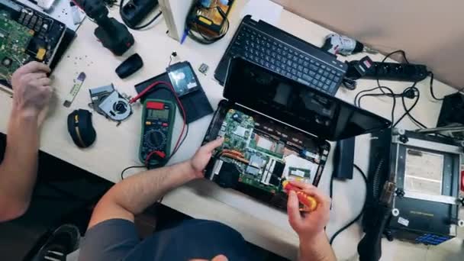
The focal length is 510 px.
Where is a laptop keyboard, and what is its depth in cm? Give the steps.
Pixel: (285, 59)
Edges: (235, 38), (339, 84)
Size in pixels = √((339 - 235)² + (84 - 38)²) = 114 px
Physical size ≈ 34.3 cm
Depth = focal length × physical size / size in pixels = 510 × 34.3 / 114 = 153.4 cm
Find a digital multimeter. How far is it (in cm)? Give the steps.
Pixel: (156, 130)
Edges: (152, 165), (160, 100)
Size in pixels = √((160 - 152)² + (165 - 100)²) = 65 px
Physical size ≈ 19.0 cm
Depth = focal length × physical size / size in pixels = 510 × 19.0 / 65 = 149.1 cm
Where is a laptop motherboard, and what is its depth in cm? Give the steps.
Pixel: (263, 153)
Edges: (217, 135), (317, 172)
Size in pixels = √((317 - 217)² + (172 - 135)²) = 107 px
Physical size ≈ 30.7 cm
Depth = focal length × physical size / size in pixels = 510 × 30.7 / 107 = 146.3 cm
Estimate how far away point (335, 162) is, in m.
1.542
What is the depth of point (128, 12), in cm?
153.7
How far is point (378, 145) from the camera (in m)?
1.552
